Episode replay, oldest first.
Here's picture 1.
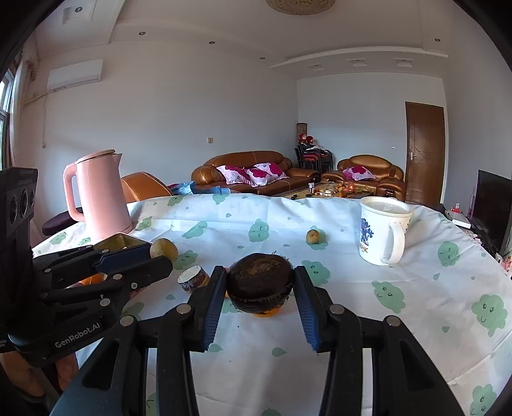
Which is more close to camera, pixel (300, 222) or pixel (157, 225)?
pixel (300, 222)
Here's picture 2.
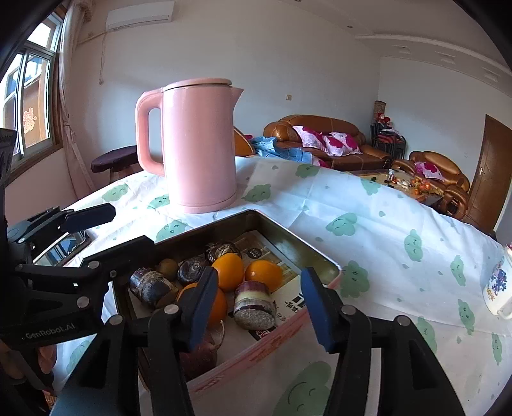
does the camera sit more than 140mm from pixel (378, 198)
yes
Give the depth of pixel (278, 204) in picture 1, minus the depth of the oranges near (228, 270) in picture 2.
259mm
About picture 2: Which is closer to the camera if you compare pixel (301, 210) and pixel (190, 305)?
pixel (190, 305)
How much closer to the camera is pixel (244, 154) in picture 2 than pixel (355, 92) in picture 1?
1990mm
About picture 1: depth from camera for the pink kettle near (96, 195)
357mm
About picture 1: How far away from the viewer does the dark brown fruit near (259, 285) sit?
105mm
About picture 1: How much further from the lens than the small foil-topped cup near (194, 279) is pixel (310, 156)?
3648mm
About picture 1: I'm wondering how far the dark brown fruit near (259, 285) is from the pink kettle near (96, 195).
481mm
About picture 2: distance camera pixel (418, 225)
278mm
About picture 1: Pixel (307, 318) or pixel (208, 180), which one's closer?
pixel (307, 318)
